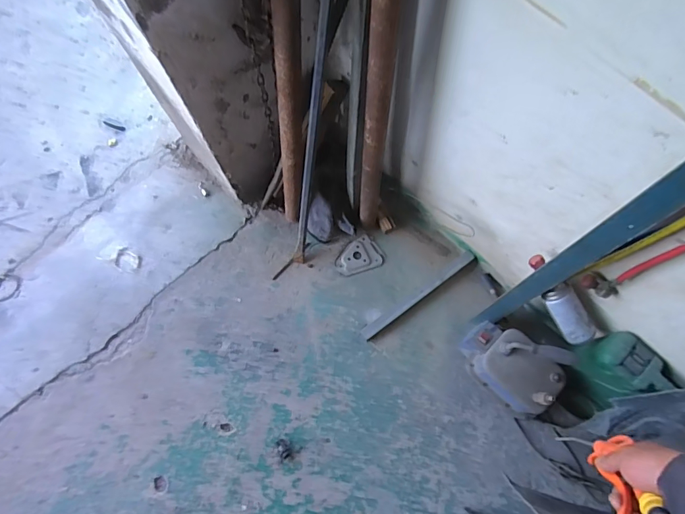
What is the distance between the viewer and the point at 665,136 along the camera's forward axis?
21.21 inches

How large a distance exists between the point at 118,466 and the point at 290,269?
638mm

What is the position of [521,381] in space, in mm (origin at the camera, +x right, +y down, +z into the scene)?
(397, 277, 922)

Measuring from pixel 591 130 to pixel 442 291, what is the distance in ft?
1.96

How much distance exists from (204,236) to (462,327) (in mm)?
768

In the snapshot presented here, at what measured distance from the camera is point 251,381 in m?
1.11

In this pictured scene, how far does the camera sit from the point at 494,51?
655 millimetres

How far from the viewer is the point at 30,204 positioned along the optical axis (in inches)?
51.83

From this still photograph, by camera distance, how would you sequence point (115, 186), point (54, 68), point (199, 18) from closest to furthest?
point (199, 18)
point (115, 186)
point (54, 68)

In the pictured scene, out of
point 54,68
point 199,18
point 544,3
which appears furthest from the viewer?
point 54,68

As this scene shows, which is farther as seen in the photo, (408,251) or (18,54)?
(18,54)

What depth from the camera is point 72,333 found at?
44.32 inches

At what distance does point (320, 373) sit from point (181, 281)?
464 mm

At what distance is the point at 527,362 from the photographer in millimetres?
900

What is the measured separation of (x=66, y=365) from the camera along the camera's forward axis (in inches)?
44.01

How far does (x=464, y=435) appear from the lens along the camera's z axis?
106.2cm

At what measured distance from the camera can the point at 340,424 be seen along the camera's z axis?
107.4 centimetres

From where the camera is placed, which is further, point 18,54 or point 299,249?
point 18,54

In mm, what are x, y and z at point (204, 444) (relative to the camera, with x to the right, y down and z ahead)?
(-340, 464, 1062)

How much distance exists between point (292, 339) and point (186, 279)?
13.60 inches

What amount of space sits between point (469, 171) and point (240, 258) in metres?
0.66

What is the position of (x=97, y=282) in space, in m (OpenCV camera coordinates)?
(-0.659, 0.069, 1.171)

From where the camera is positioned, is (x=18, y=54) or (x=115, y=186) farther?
(x=18, y=54)
